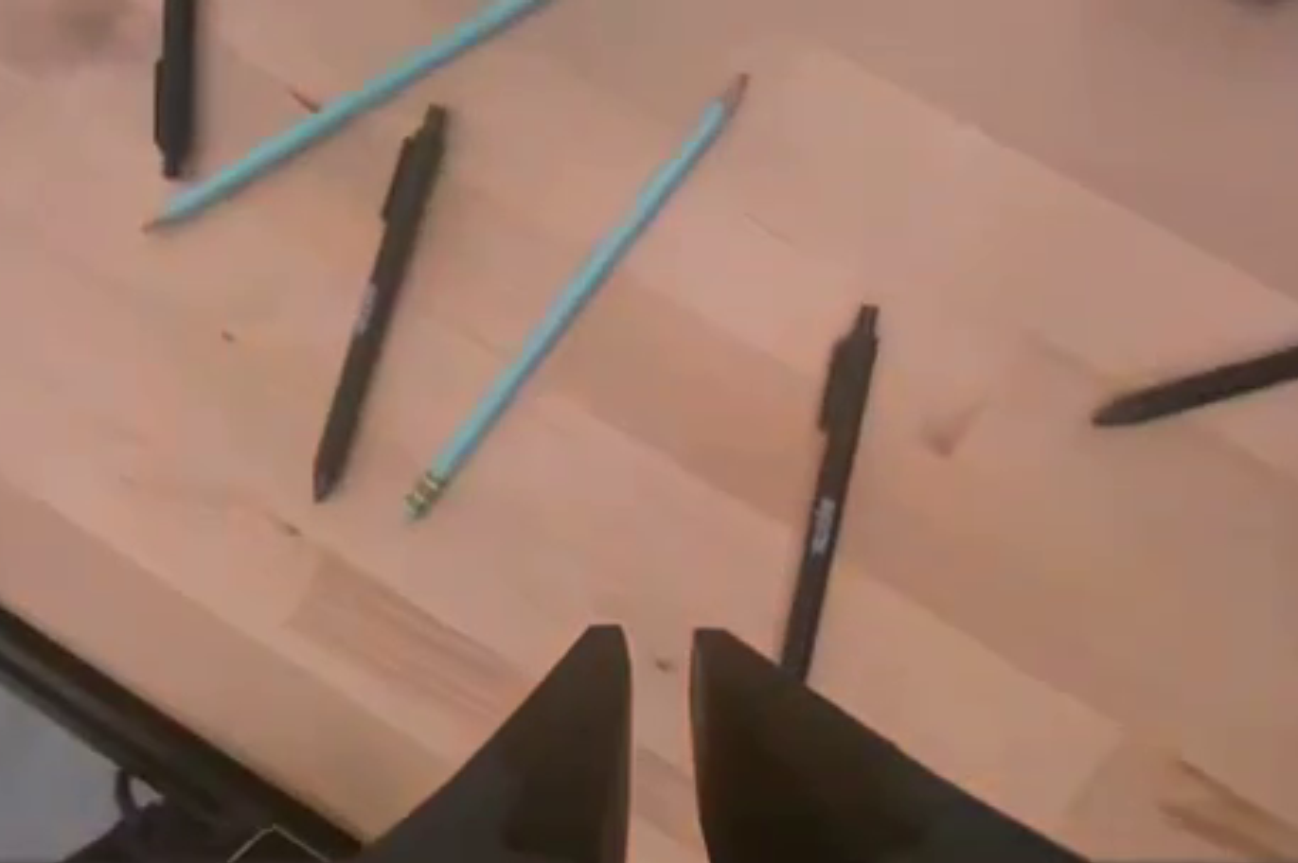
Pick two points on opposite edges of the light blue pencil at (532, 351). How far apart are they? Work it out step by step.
True span ≈ 18.8 cm
Edge pixels: (410, 511), (745, 77)
Span in the image = √((745 - 410)² + (511 - 77)²) = 548 px
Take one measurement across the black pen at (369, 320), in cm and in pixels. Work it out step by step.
True span ≈ 14.3 cm
Edge pixels: (315, 491), (437, 107)
Span in the image = √((437 - 315)² + (491 - 107)²) = 403 px
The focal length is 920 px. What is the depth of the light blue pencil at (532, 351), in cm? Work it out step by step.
Depth = focal length · true span / span in the image = 920 · 18.8 / 548 = 31.6 cm
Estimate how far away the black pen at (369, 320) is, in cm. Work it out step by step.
Depth = focal length · true span / span in the image = 920 · 14.3 / 403 = 32.6 cm
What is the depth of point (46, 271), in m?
0.351
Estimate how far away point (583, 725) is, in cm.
7.5
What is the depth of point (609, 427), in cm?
32.3
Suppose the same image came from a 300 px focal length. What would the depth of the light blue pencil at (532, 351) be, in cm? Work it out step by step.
Depth = focal length · true span / span in the image = 300 · 18.8 / 548 = 10.3 cm
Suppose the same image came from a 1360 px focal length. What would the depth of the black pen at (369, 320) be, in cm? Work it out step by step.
Depth = focal length · true span / span in the image = 1360 · 14.3 / 403 = 48.3 cm
